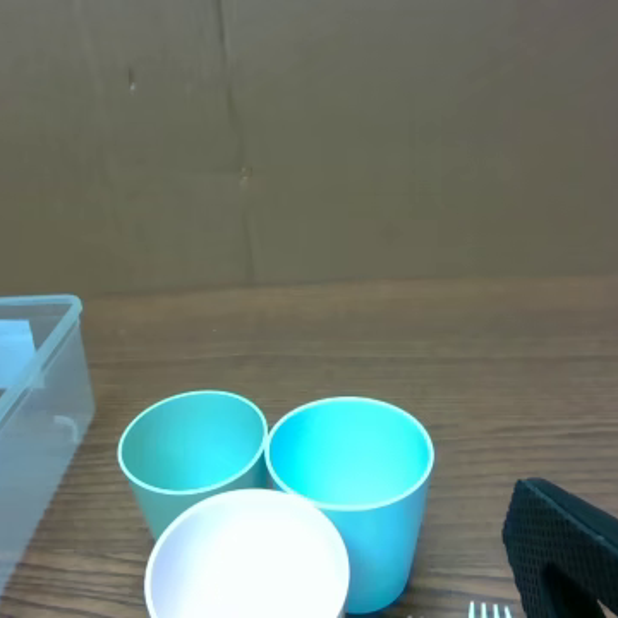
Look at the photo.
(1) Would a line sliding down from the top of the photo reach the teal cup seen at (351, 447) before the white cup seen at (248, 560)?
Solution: Yes.
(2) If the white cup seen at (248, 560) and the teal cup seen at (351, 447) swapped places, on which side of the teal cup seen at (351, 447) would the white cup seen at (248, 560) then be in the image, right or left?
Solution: Right.
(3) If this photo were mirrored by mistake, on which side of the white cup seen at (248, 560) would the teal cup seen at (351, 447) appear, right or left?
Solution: Left.
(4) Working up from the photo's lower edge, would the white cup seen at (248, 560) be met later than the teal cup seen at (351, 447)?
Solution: No.
